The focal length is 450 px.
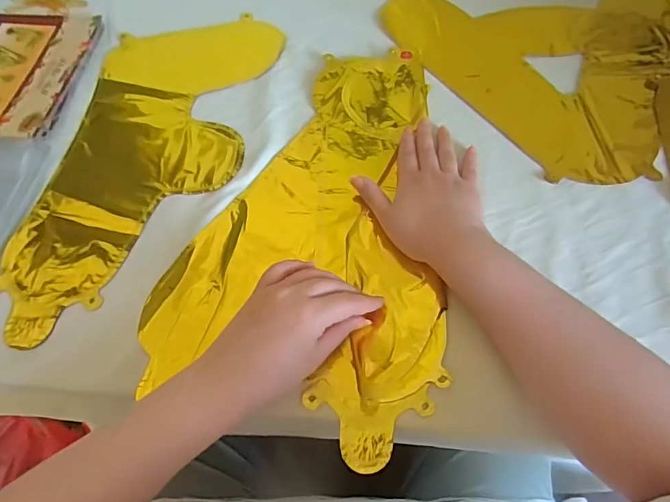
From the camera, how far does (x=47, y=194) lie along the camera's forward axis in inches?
19.46

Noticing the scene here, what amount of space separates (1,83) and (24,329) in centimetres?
32.5

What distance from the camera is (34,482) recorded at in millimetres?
331

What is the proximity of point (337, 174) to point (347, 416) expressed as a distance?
0.237 meters

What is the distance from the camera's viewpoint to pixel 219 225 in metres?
0.455

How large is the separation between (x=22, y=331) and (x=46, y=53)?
1.193 feet

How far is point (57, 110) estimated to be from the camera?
1.768 feet

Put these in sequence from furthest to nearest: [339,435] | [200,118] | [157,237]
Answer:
[200,118]
[157,237]
[339,435]

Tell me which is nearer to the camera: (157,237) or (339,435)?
(339,435)

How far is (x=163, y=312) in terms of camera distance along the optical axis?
0.421m

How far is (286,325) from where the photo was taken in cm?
33.3

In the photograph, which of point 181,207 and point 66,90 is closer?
point 181,207

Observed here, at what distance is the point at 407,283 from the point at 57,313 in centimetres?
31.8

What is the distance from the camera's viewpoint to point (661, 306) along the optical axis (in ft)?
1.232

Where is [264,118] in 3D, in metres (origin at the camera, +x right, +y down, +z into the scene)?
(-0.078, -0.151, 0.516)

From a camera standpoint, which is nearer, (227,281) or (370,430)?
(370,430)

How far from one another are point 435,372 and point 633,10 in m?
0.549

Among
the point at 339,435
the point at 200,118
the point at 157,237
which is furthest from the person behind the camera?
the point at 200,118

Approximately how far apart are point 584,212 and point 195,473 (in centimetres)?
52.0

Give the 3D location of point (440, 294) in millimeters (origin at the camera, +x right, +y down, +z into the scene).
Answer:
(96, 39, 397)

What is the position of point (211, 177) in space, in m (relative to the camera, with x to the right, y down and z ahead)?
(-0.129, -0.079, 0.488)

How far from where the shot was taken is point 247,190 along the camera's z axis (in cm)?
47.4

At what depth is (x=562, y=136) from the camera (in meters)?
0.473
